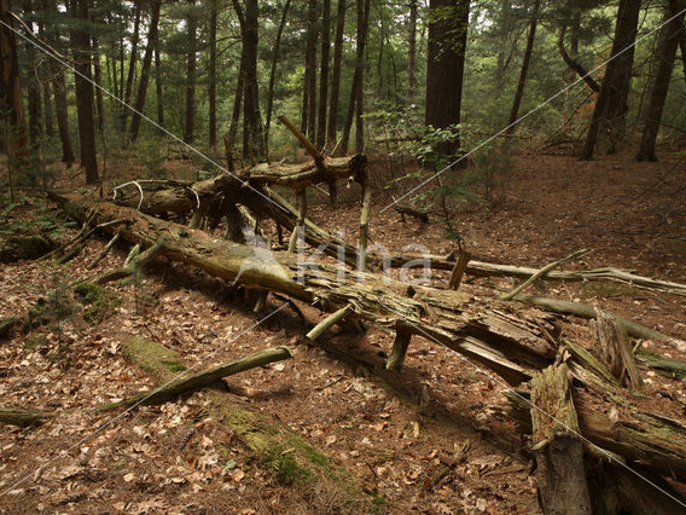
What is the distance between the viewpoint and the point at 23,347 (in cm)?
446

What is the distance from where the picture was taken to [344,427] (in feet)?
11.4

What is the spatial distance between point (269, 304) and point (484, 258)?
3330 millimetres

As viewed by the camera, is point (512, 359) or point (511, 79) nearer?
point (512, 359)

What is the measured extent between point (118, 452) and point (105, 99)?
32.3 m

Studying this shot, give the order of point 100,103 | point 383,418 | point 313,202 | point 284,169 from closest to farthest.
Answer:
point 383,418 < point 284,169 < point 313,202 < point 100,103

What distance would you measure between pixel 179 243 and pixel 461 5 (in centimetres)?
779

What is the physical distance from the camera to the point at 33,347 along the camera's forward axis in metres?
4.42

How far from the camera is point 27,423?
328 centimetres

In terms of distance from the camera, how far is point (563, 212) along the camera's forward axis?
28.9 feet

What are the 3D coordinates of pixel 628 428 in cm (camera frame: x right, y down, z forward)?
(172, 103, 244)

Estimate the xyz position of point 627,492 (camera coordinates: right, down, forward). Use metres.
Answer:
(1.72, 1.42, 2.45)

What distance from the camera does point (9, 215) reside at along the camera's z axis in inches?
325

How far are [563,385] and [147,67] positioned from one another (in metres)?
20.7

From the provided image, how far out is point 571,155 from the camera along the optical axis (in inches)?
503

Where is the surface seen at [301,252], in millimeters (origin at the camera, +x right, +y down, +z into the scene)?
(-574, -73, 5454)

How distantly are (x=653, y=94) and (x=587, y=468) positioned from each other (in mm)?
10058

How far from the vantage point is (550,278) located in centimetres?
484

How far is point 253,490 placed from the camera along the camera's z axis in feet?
8.80

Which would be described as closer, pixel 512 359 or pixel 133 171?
pixel 512 359

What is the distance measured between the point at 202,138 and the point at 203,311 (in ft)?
48.2

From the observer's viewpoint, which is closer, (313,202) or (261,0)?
(313,202)

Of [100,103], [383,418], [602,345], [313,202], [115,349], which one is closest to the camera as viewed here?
[602,345]
